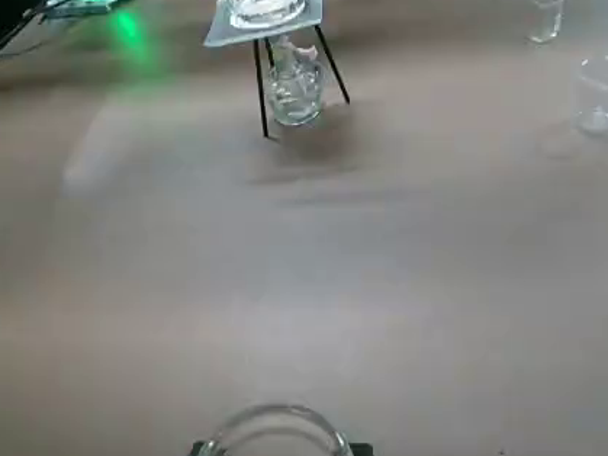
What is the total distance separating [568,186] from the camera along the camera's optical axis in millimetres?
527

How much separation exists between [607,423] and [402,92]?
458 mm

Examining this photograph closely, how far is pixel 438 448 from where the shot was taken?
1.233 feet

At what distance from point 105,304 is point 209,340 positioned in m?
0.130

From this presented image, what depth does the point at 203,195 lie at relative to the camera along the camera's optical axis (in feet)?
2.101

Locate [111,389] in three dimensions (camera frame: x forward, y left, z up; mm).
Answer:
(472, 164, -138)

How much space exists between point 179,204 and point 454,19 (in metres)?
0.472

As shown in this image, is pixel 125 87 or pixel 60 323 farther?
pixel 125 87

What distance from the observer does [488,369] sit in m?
0.410

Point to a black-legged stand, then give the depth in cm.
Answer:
(318, 19), 59.1 cm

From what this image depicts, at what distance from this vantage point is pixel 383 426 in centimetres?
39.6

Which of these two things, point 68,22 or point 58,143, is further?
point 68,22

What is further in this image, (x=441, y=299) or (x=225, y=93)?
(x=225, y=93)

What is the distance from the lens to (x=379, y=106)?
2.268 ft

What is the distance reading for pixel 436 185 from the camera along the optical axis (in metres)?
0.569

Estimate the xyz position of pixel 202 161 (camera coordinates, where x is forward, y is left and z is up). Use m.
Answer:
(0.689, 0.122, 0.079)

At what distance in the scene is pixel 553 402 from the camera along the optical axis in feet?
1.247
